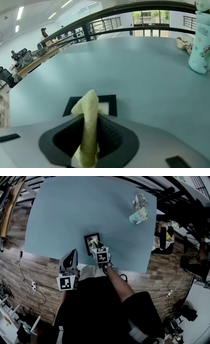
- point (138, 67) camera range: 23 cm.
- dist point (127, 102) to point (70, 90): 16 cm.
- the pale yellow cloth at pixel (89, 113) z-depth: 8 cm.
- point (123, 38) camera depth: 51 cm.
